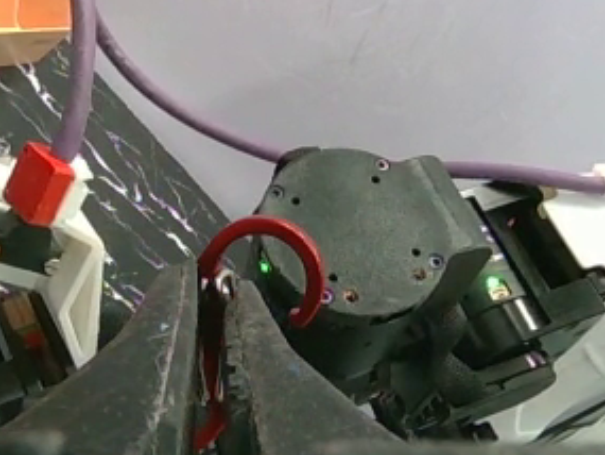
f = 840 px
- How far does the camera sit from point 402,413?
- Around 32.1 cm.
- Estimate the distance from the camera to point 175,228.
- Around 68.1 cm.
- What's the distance from my viewpoint to point 552,135?
- Around 77.5 cm.
- Camera distance of point 128,196?
- Around 64.4 cm.
- Estimate the true distance between point 552,135 and point 128,196.
- Around 38.9 cm.
- I'd like the distance from the camera to point 28,181.
- Around 21.9 cm.
